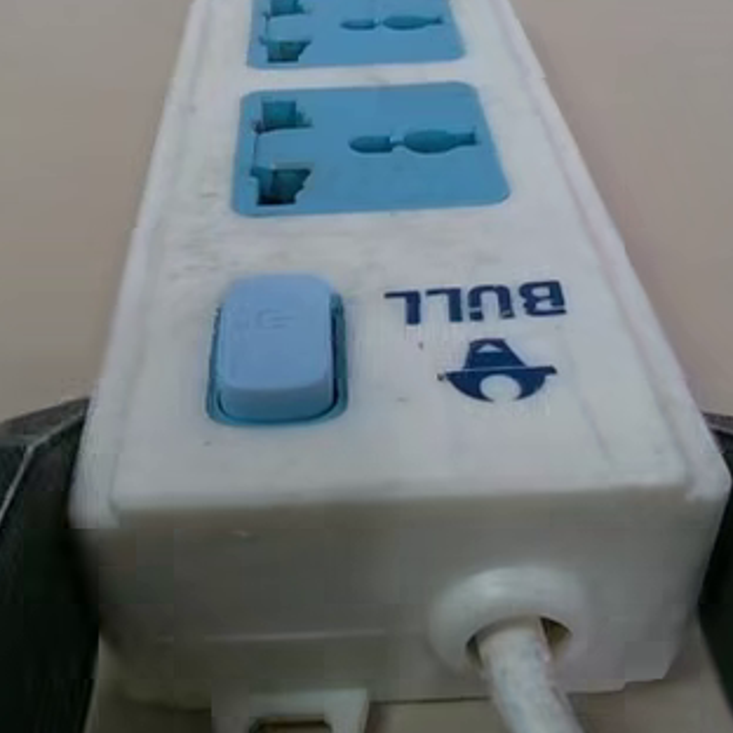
Determine whether the blue-grey switch is narrower than 3 centimetres.
[A] No
[B] Yes
Answer:
[B] Yes
How long would a straight line from the blue-grey switch located at (x=273, y=330) to the power strip located at (x=395, y=421) be, in cm?
Answer:
1.4 centimetres
How far is the power strip located at (x=395, y=421) from me, looking through this camera?
[A] 4.8 centimetres
[B] 8.0 centimetres
[C] 1.7 centimetres
[D] 2.9 centimetres
Answer:
[B] 8.0 centimetres
